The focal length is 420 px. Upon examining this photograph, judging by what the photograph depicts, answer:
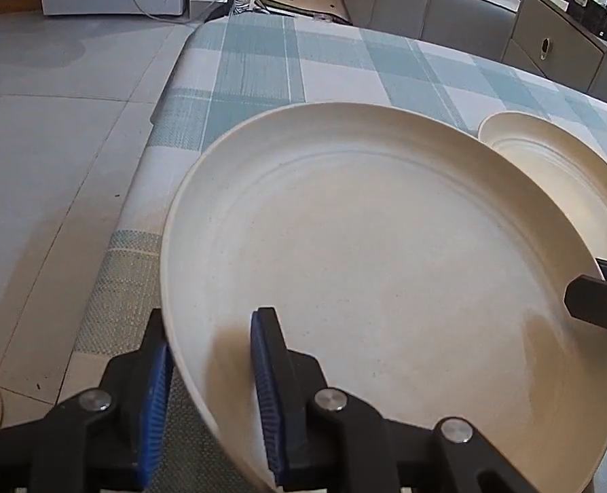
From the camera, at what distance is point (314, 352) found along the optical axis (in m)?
0.139

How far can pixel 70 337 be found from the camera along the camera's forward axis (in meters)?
0.602

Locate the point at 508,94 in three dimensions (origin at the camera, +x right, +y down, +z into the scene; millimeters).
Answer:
(244, -164, 417)

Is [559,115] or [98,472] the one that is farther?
[559,115]

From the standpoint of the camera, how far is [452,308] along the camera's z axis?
0.165 m

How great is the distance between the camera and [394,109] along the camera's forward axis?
0.206 meters

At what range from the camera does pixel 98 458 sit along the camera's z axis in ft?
0.204

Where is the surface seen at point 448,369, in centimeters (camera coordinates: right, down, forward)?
(5.6, 4.6, 14.7)

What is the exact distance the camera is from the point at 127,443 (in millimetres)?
67

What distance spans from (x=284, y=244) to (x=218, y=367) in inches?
2.29

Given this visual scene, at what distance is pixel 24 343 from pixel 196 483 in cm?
60.0

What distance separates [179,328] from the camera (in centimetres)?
11.2

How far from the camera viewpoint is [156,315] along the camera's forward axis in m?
0.111

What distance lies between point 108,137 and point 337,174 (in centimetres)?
90.8

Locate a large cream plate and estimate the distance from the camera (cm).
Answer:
[388, 278], 16.7 cm

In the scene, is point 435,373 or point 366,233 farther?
point 366,233

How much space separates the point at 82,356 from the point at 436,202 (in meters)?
0.181

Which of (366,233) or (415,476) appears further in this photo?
(366,233)
